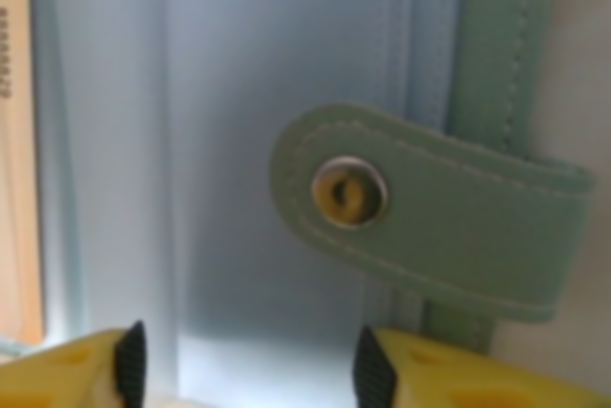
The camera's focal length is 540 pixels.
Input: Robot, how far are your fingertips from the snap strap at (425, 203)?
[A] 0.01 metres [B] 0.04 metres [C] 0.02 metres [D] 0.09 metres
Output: [B]
